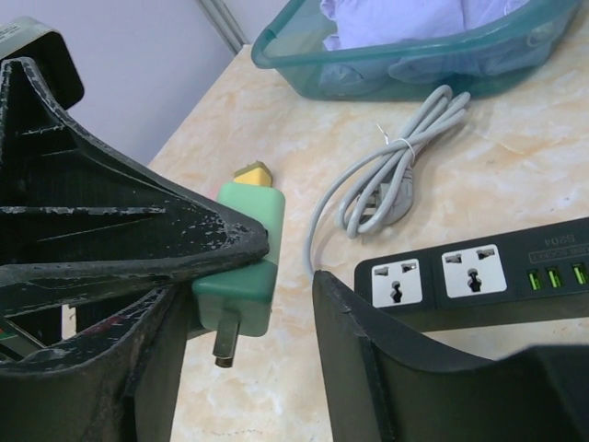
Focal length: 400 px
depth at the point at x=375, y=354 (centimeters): 7.6
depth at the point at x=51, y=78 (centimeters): 19.6
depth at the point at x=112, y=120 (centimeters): 67.6
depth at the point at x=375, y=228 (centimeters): 35.9
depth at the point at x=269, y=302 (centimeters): 12.5
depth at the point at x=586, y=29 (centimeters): 37.7
